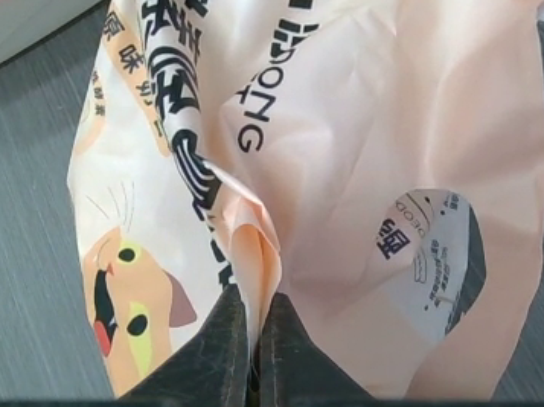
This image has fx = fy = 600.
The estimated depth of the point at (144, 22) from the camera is 0.16 m.
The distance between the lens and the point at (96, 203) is 0.19 m.
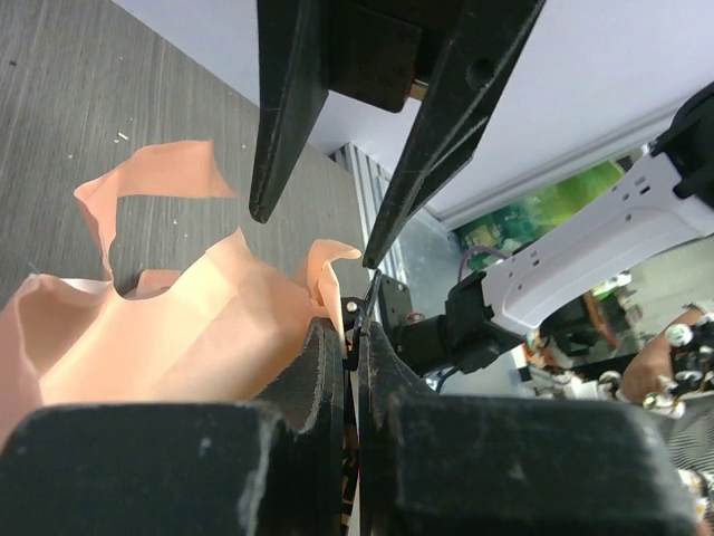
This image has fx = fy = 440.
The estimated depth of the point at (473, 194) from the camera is 0.82 m.
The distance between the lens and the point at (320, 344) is 0.11 m.
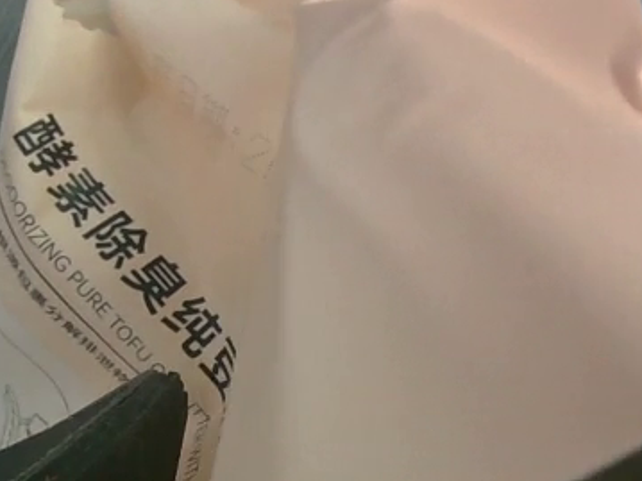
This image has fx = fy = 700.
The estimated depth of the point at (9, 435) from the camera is 0.18 m.
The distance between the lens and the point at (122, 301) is 0.16 m.
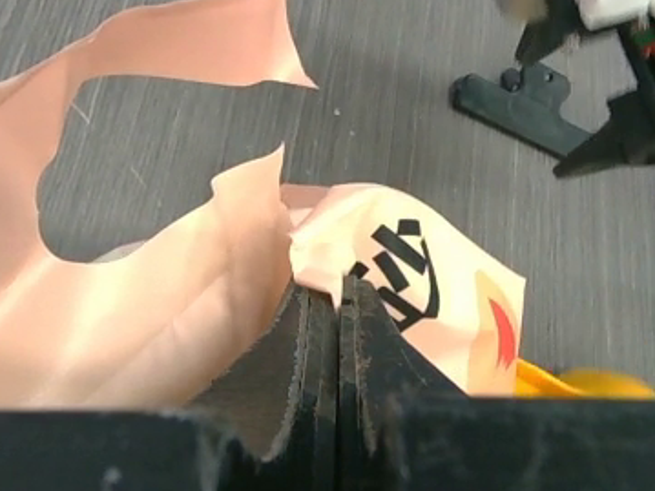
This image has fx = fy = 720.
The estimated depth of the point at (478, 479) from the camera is 0.03 m.
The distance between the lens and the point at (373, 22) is 0.38 m.
